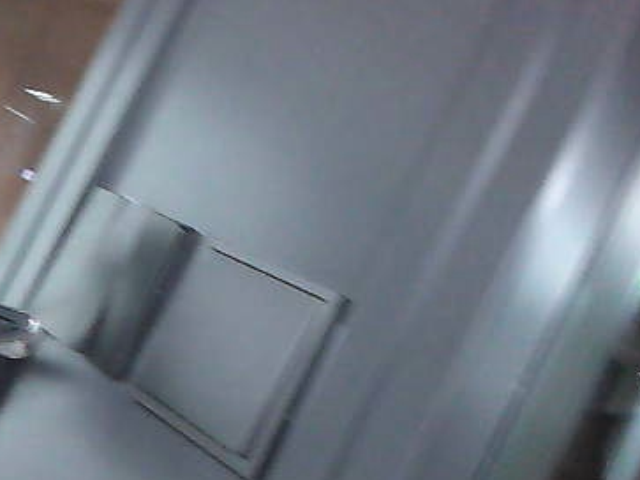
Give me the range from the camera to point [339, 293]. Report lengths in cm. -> It's roughly 35.6 centimeters from the lens.
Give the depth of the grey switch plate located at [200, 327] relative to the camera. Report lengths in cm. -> 38.7 centimeters from the camera.
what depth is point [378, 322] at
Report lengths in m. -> Somewhere near 0.343 meters.
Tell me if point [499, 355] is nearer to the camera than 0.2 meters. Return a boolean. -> false
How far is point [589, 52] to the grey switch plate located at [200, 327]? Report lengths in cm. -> About 20.9 centimeters apart.
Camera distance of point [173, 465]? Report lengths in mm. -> About 377 millimeters from the camera.
